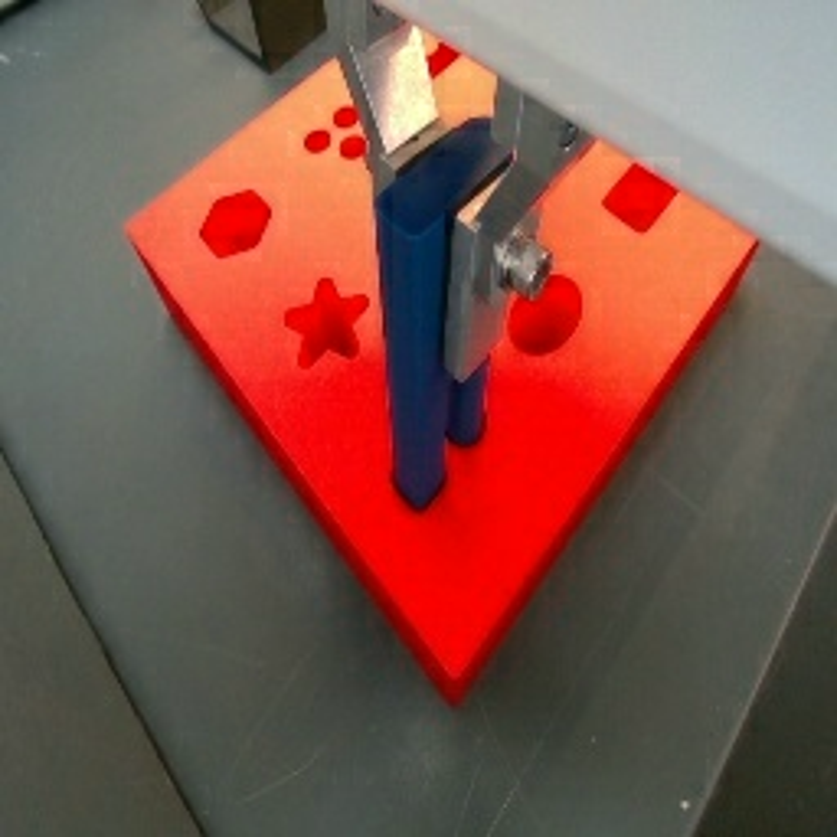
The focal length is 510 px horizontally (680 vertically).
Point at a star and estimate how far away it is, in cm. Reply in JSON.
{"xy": [322, 318], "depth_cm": 22.8}
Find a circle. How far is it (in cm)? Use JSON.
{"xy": [541, 312], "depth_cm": 22.9}
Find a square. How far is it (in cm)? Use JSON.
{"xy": [642, 201], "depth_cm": 24.9}
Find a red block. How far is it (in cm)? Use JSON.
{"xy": [524, 492], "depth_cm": 18.7}
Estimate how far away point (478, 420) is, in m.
0.189
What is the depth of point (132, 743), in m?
0.195
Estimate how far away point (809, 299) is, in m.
0.273
